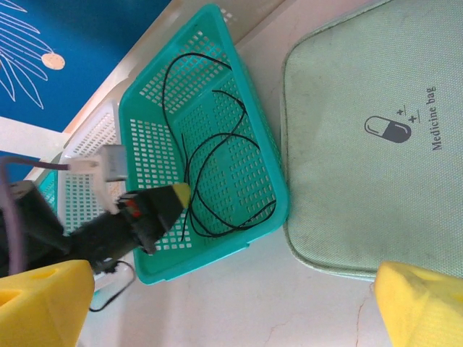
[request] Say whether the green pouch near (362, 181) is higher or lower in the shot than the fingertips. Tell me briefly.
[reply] In the shot, the green pouch near (362, 181) appears higher than the fingertips.
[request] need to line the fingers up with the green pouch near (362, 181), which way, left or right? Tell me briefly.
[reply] Easy: right.
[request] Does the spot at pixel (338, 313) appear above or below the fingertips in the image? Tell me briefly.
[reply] In the image, the spot at pixel (338, 313) is below the fingertips.
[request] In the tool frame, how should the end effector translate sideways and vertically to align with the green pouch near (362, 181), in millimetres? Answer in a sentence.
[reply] Go 115 millimetres right and 47 millimetres down.
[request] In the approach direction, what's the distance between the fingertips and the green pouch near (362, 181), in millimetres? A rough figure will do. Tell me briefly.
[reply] Around 154 millimetres forward.
